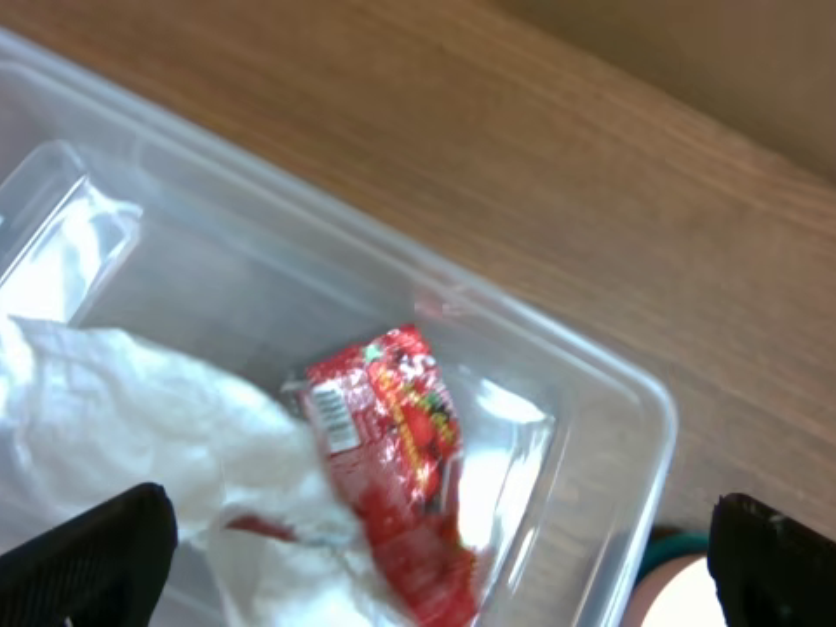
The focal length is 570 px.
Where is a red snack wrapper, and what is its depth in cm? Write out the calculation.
Pixel: (391, 420)
Opposite edges: (352, 510), (460, 465)
Span in the image = √((460 − 352)² + (510 − 465)²) = 117 px
Physical span ≈ 5.6 cm
Depth = focal length × physical span ÷ span in the image = 570 × 5.6 ÷ 117 = 27.3 cm
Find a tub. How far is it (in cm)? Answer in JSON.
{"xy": [619, 375], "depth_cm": 22.2}
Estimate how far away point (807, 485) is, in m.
0.328
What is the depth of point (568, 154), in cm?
35.3
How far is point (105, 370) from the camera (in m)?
0.247
